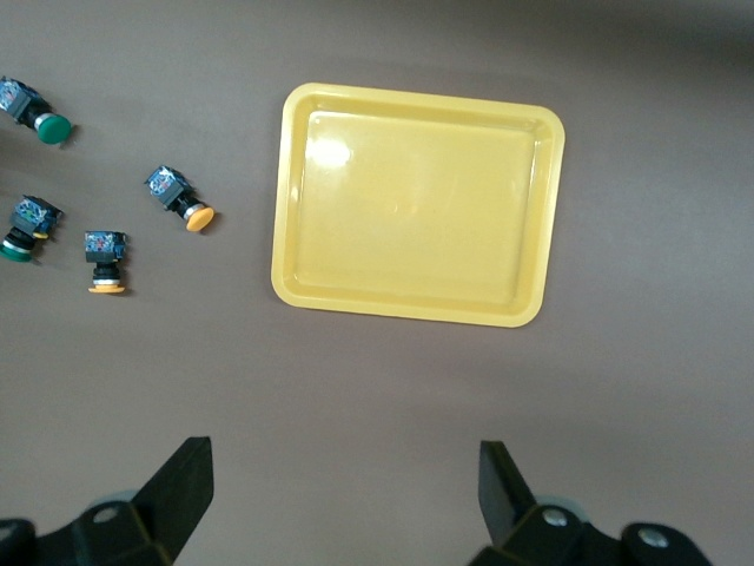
1. Right or left: which way to slide the gripper toward the yellow tray at (415, 212)?
I'm going with right.
2. How far is the yellow tray at (415, 212) in front of your fingers, counting only the direction they point?
42.3 centimetres along the approach axis.
